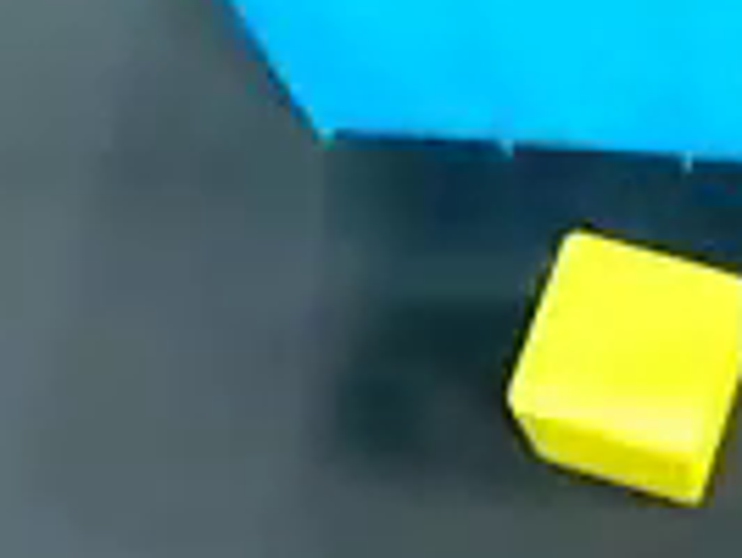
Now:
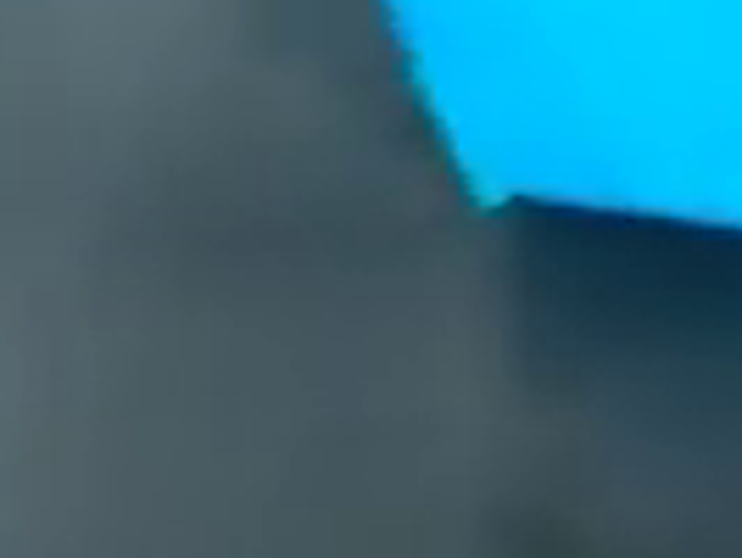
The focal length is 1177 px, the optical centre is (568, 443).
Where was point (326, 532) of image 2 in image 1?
[229, 343]
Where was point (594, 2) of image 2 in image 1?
[345, 11]
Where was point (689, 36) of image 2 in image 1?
[399, 25]
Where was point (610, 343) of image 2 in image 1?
[402, 217]
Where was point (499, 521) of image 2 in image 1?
[333, 327]
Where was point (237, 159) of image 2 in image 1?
[174, 121]
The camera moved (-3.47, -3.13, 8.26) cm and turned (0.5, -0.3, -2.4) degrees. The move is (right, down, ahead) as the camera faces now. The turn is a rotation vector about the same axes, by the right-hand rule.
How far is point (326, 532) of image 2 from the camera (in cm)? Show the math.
In image 1: (229, 343)
Lens distortion: too large to triangulate
Depth ≈ 14.2 cm
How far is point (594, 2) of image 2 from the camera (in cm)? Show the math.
In image 1: (345, 11)
Lens distortion: too large to triangulate
Depth ≈ 9.9 cm
